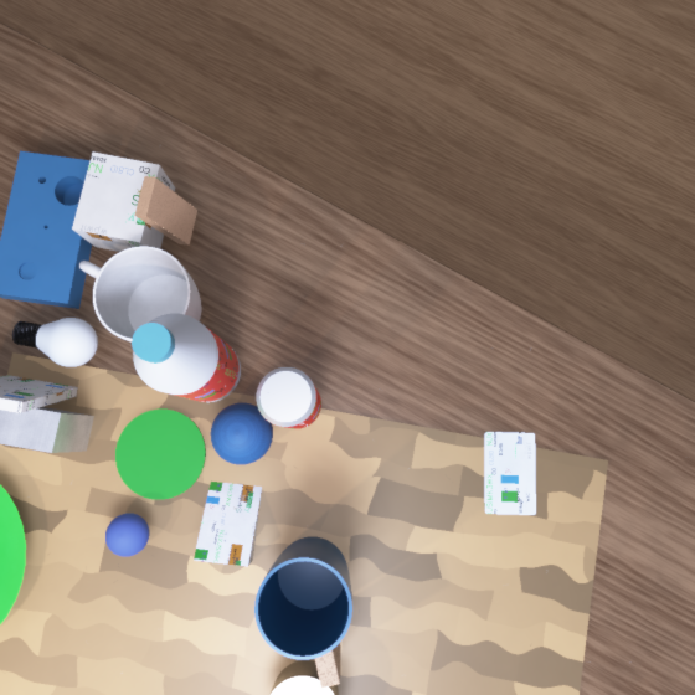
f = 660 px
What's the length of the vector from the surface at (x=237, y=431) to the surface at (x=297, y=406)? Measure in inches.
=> About 3.8 inches.
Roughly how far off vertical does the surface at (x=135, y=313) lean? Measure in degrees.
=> About 89 deg.
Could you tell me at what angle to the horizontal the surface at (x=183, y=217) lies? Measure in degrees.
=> About 73 deg.
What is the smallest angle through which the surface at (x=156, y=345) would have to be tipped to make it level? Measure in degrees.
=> About 0 deg.
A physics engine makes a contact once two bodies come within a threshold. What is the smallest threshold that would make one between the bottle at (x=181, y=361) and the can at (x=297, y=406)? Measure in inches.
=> About 1.6 inches.
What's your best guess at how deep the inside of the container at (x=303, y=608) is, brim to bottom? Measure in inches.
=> About 5.4 inches.
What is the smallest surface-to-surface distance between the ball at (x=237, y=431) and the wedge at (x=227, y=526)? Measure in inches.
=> About 1.2 inches.
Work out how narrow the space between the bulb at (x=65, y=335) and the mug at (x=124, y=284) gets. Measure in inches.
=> About 1.0 inches.
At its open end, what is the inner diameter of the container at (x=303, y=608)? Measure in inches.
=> About 3.0 inches.
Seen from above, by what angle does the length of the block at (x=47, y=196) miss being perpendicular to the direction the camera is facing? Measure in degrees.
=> About 82 deg.
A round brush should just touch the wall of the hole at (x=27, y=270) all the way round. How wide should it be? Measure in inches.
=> About 0.8 inches.
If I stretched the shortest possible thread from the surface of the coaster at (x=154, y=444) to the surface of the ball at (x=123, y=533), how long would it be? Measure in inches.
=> About 0.8 inches.
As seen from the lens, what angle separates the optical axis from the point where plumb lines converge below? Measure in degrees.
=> About 8 deg.
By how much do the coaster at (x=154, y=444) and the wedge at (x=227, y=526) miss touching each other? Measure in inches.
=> About 0.5 inches.
